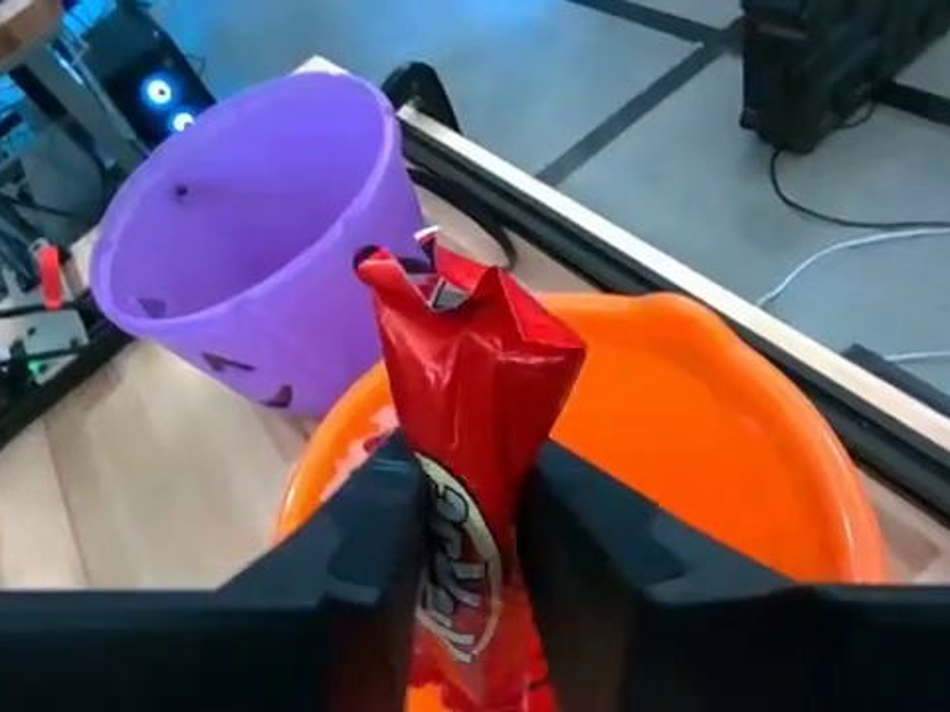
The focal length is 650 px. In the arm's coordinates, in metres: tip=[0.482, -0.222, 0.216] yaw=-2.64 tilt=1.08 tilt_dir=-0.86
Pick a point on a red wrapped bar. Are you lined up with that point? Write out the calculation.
Red wrapped bar: at (472, 445)
Going straight down, the gripper lands at: (481, 461)
Error right in the image ~ 0.005 m
Error up in the image ~ -0.011 m (measured parallel to the ground, though from here the point appears above the landing spot)
Image right, in the arm's axes = (cos(yaw), sin(yaw)) = (cos(-2.64), sin(-2.64)) = (-0.877, -0.481)
Image up, in the arm's axes = (-sin(yaw), cos(yaw)) = (0.481, -0.877)
Move = error right * image right + error up * image up = 0.005 * (-0.877, -0.481) + (-0.011) * (0.481, -0.877) = (-0.010, 0.007) m
Goal = tip + move = (0.482, -0.222) + (-0.010, 0.007) = (0.472, -0.215) m
Distance to move = sqrt((-0.010)**2 + 0.007**2) = 0.012 m
Lined up (within 0.02 m)? 0.012 < 0.02, so yes
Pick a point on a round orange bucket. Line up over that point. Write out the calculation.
Round orange bucket: at (739, 424)
Going straight down, the gripper lands at: (481, 461)
Error right in the image ~ 0.055 m
Error up in the image ~ 0.050 m
Image right, in the arm's axes = (cos(yaw), sin(yaw)) = (cos(-2.64), sin(-2.64)) = (-0.877, -0.481)
Image up, in the arm's axes = (-sin(yaw), cos(yaw)) = (0.481, -0.877)
Move = error right * image right + error up * image up = 0.055 * (-0.877, -0.481) + 0.050 * (0.481, -0.877) = (-0.024, -0.070) m
Goal = tip + move = (0.482, -0.222) + (-0.024, -0.070) = (0.458, -0.292) m
Distance to move = sqrt((-0.024)**2 + (-0.070)**2) = 0.074 m
Lined up to begin with (within 0.02 m)? 0.074 >= 0.02, so no
